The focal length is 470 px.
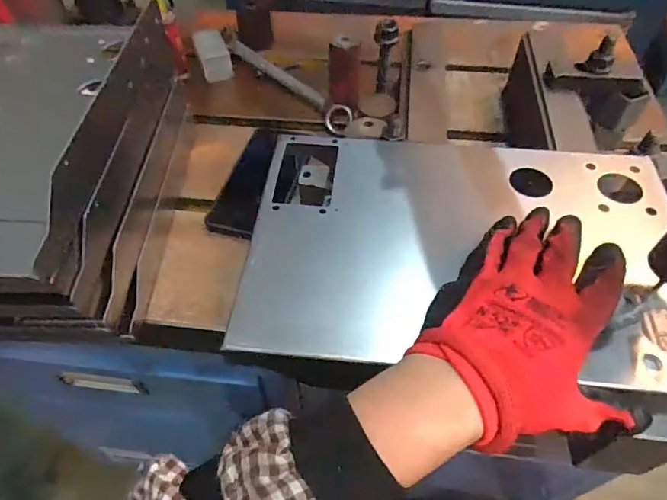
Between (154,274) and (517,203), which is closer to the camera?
(517,203)

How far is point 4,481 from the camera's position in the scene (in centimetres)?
125.2

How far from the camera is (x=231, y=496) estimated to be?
8.46 inches

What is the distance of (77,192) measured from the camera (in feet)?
1.113

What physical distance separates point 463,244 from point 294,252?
12.0cm

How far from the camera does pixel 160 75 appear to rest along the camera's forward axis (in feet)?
1.556

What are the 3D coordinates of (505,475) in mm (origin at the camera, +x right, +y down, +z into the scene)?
(373, 489, 1037)

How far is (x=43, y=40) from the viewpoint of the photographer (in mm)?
518

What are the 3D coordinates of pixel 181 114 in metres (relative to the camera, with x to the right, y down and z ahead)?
(-0.181, -0.161, 0.562)

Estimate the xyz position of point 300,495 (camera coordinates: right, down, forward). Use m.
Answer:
(-0.015, 0.109, 0.210)

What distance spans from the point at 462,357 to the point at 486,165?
0.202 metres

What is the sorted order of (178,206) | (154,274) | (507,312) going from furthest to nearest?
(178,206), (154,274), (507,312)

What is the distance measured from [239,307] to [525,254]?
7.21 inches

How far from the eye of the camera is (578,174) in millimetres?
376

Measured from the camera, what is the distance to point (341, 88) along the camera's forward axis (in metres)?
0.618

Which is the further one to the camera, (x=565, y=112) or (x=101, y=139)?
(x=565, y=112)

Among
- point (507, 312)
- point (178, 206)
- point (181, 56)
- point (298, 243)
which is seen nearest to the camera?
point (507, 312)

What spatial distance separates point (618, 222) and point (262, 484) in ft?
1.001

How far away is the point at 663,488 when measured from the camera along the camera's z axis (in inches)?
40.71

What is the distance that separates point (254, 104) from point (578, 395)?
0.586 m

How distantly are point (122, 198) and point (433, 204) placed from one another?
0.262 metres

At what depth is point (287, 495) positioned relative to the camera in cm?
20.9

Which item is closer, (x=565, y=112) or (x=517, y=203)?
(x=517, y=203)
